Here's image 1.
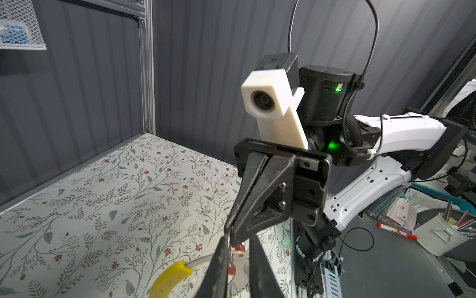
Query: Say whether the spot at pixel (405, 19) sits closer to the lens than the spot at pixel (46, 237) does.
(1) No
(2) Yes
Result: 1
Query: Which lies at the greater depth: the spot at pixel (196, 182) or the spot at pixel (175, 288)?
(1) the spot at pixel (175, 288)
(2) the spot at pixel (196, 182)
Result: 2
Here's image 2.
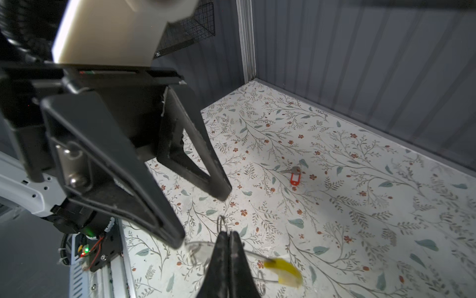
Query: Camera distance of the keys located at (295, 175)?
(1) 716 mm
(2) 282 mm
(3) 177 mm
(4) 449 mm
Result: 4
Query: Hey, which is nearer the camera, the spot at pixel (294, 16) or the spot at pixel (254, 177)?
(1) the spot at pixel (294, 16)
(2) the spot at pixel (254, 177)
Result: 2
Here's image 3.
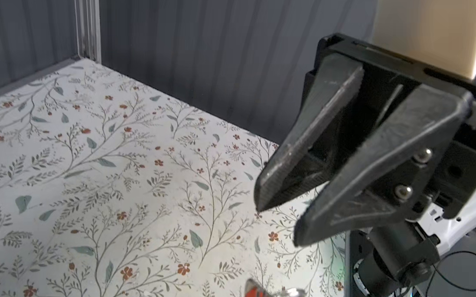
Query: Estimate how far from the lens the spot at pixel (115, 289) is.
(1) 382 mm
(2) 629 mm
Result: 1
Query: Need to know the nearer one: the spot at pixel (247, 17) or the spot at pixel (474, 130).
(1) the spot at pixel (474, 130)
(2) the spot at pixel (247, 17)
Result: 1
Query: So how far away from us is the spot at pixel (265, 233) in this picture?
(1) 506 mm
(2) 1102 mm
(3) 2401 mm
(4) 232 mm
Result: 1
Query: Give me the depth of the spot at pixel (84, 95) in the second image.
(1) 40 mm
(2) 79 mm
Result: 2
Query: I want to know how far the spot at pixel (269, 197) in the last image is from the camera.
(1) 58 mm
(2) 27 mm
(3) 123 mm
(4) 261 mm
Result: 3
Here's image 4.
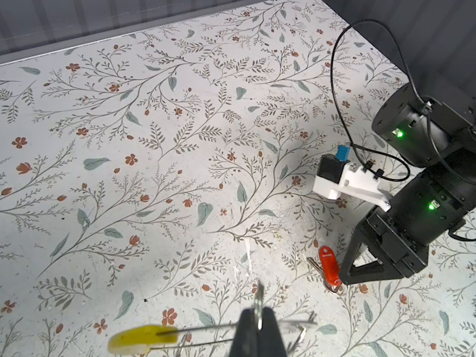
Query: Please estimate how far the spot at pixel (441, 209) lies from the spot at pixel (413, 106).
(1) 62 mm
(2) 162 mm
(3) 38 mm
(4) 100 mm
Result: 4
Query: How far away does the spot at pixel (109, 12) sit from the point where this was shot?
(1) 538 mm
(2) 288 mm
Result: 1
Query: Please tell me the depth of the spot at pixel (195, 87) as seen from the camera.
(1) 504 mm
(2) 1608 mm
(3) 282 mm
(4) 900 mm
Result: 1
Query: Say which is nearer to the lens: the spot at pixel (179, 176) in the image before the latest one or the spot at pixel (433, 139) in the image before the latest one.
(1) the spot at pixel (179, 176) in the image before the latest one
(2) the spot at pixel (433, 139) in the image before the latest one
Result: 2
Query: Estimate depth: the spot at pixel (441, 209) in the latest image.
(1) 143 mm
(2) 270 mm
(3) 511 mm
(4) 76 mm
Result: 2
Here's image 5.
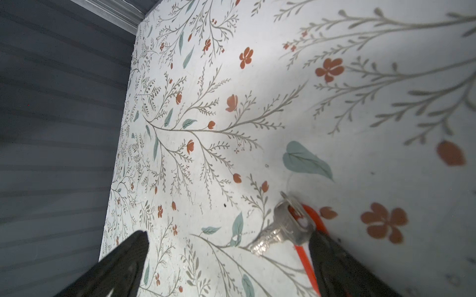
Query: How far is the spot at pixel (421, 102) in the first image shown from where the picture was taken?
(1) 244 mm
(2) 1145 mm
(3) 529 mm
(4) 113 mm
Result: 3
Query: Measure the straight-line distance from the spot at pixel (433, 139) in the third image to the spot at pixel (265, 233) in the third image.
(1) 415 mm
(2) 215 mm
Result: 1
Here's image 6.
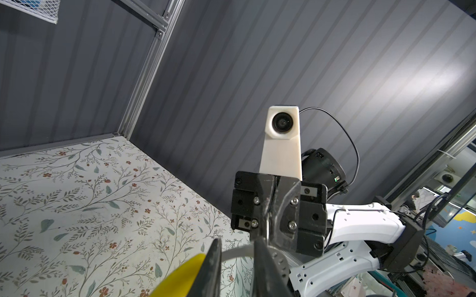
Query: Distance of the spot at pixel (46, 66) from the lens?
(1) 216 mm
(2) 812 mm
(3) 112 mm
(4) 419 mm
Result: 4
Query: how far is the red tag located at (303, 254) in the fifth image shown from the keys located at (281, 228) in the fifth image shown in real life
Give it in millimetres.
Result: 17 mm
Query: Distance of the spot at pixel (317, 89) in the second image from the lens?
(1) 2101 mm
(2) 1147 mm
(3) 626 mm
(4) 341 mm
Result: 3
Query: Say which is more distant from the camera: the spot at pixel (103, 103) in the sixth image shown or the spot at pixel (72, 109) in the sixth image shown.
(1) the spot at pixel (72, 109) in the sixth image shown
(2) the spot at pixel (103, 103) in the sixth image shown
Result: 2
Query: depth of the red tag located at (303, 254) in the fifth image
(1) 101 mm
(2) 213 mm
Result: 1
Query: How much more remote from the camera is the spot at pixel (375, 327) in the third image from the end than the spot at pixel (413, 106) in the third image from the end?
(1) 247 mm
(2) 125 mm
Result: 2
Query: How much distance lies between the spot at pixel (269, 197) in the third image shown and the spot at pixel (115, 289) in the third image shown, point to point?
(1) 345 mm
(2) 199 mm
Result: 1
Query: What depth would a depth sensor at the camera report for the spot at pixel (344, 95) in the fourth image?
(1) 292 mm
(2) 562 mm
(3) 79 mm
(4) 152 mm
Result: 2
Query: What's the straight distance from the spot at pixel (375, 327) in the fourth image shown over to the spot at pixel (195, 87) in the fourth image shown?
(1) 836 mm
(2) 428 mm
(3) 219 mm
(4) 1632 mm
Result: 2
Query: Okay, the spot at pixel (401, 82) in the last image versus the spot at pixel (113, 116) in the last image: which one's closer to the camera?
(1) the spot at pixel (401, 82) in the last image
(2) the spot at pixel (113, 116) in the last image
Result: 1
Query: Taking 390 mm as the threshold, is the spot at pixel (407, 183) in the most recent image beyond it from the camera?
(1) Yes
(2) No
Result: 1
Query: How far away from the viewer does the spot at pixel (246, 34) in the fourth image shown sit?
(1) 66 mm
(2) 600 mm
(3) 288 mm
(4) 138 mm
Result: 2
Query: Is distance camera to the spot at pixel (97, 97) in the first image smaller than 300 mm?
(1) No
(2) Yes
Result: 1
